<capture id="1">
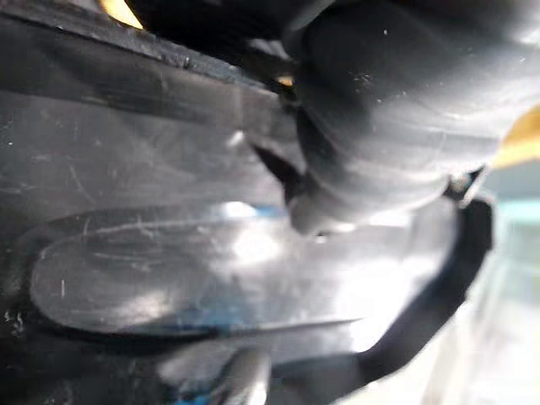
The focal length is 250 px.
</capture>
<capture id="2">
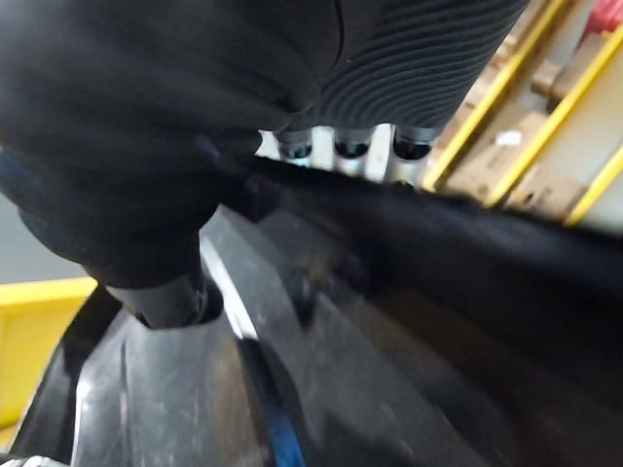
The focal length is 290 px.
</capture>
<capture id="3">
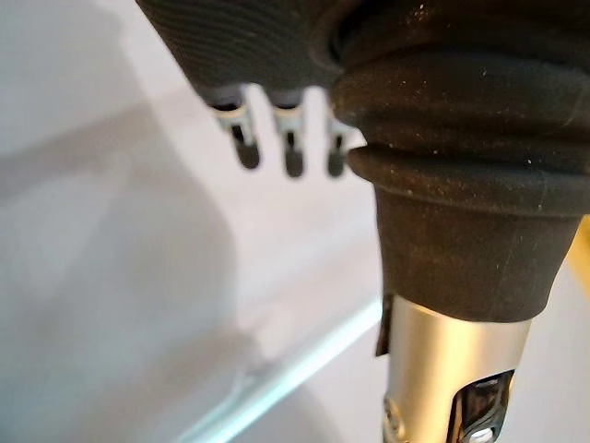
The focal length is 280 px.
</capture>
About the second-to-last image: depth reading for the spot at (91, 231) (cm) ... 8.1
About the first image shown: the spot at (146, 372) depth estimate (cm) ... 9.5
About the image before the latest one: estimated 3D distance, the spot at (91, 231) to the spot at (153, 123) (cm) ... 3.9
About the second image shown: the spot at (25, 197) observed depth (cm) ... 8.4
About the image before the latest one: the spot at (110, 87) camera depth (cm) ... 6.6
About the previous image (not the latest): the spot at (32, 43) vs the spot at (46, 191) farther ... spot at (46, 191)
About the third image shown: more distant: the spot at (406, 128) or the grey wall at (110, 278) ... grey wall at (110, 278)
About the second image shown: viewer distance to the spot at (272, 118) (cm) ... 7.0
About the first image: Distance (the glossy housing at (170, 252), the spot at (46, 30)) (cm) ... 9.4
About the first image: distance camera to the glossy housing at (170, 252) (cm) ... 13.0
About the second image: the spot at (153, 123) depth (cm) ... 6.3
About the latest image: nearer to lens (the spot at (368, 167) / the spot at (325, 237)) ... spot at (368, 167)
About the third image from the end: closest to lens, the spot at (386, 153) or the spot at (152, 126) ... spot at (386, 153)
